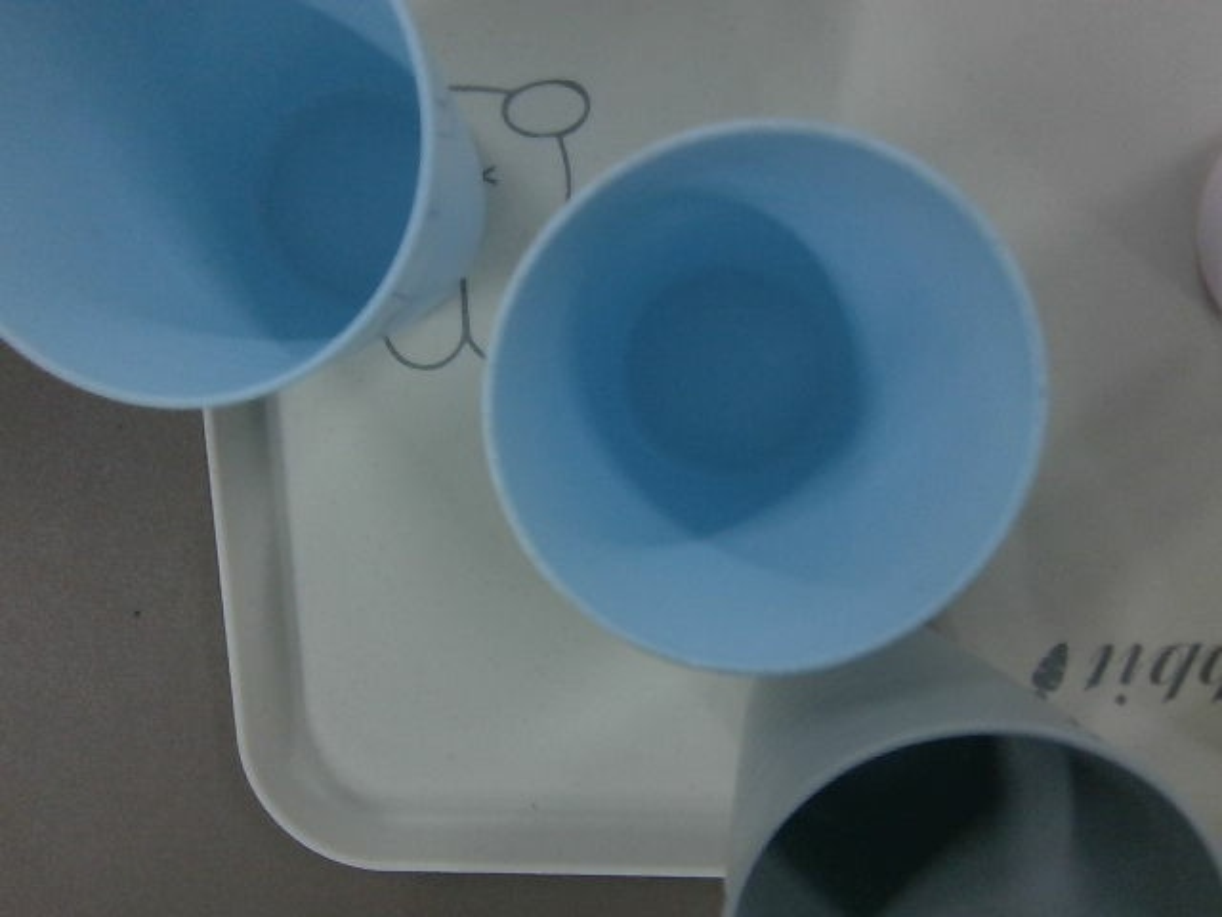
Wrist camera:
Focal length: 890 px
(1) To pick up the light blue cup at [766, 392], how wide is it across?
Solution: 7.5 centimeters
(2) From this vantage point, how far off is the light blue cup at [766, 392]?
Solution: 20.0 centimeters
